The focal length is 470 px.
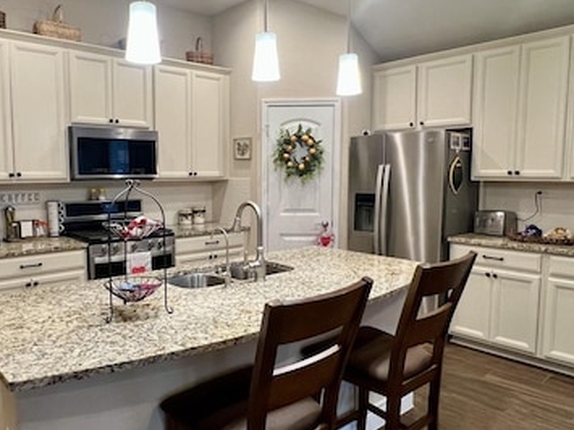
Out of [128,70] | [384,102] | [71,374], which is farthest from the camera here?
[384,102]

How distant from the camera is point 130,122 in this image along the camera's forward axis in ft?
12.5

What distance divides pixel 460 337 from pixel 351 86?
2547 mm

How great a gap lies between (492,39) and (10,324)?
4.20 m

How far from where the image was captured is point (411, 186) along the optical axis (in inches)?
159

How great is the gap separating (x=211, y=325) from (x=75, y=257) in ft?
6.79

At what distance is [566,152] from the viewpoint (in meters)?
3.67

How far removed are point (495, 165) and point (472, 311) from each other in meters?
1.19

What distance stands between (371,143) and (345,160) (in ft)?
0.95

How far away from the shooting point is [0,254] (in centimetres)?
290

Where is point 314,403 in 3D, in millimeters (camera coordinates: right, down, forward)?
(91, 677, 1695)

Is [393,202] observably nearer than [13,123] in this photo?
No

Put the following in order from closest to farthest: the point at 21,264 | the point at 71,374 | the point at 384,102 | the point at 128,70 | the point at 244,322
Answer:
1. the point at 71,374
2. the point at 244,322
3. the point at 21,264
4. the point at 128,70
5. the point at 384,102

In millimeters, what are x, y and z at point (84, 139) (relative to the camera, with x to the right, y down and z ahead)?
(-1573, -583, 3468)

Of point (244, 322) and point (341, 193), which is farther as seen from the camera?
point (341, 193)

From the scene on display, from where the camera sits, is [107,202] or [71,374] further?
[107,202]

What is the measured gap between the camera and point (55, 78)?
3340 millimetres

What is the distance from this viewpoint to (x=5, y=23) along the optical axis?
3.28 m

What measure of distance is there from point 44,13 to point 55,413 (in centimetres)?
339

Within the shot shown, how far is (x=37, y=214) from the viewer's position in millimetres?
3611

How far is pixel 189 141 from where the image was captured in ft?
13.9

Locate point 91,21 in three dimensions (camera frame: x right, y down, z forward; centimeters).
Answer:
(-168, -165, 384)

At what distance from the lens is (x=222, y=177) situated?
4508 mm
